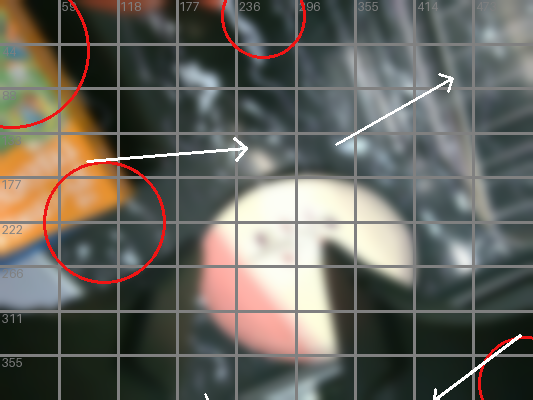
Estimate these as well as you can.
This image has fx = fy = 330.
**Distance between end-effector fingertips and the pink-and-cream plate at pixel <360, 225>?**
It's 17.3 cm.

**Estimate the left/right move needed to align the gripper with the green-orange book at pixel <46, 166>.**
16.0 cm left, approximately.

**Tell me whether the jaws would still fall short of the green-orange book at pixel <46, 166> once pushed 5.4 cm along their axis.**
Yes.

